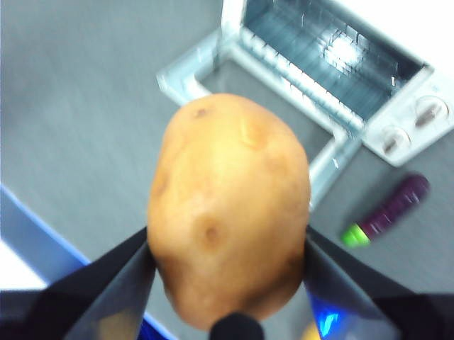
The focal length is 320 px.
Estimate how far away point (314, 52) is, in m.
0.565
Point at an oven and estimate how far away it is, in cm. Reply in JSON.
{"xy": [333, 78], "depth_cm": 55.0}
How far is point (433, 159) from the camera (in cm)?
54.8
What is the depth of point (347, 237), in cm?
46.6
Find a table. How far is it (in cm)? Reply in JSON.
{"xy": [79, 106], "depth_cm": 50.3}
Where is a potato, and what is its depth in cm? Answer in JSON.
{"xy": [228, 208], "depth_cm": 8.8}
